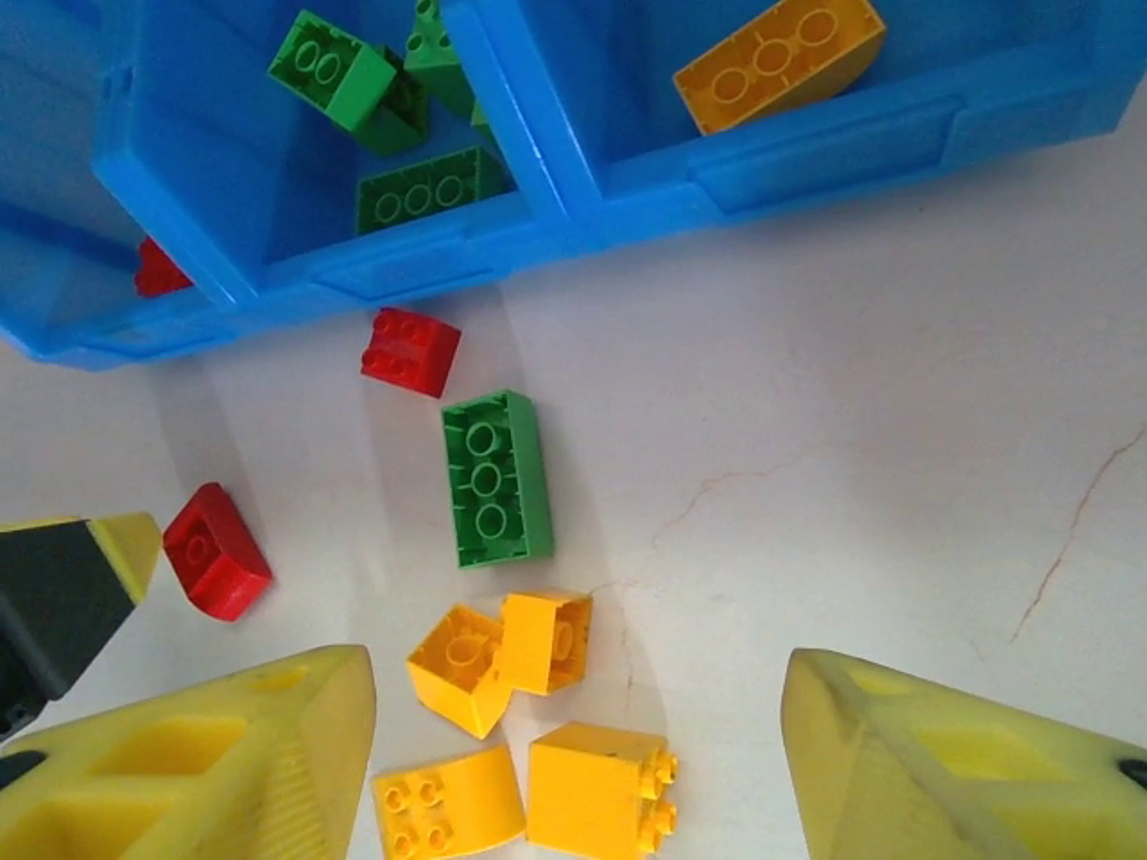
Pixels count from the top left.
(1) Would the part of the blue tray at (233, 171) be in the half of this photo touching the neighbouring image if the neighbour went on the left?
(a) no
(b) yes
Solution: b
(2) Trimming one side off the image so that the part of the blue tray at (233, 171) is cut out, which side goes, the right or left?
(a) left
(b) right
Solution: a
